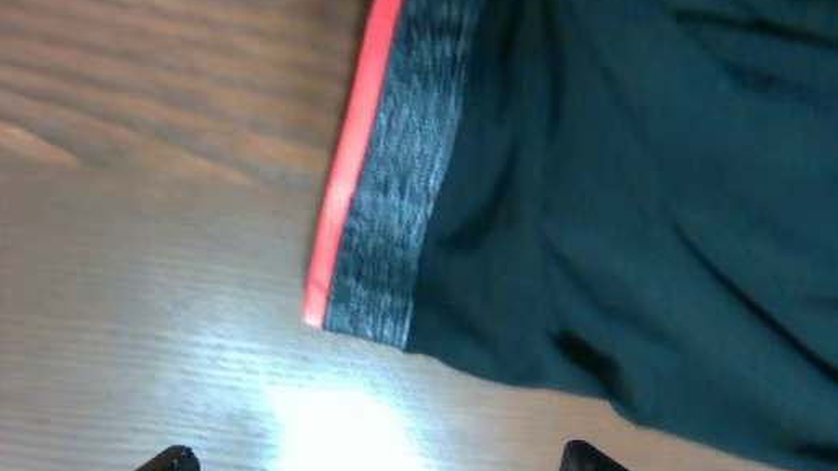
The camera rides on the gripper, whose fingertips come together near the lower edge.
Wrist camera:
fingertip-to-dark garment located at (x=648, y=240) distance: 208 mm
